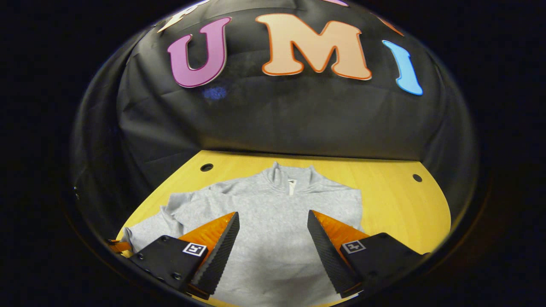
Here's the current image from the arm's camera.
> Range to point x=356, y=123?
Along the camera's viewing axis, point x=356, y=123 is 40.1 centimetres out.
> Is the grey zip-neck sweatshirt at x=273, y=221 in excess of 13 centimetres from the lens? Answer yes or no.
yes
> Depth to point x=206, y=194, please.
In camera coordinates, point x=206, y=194 has a depth of 33.6 centimetres.
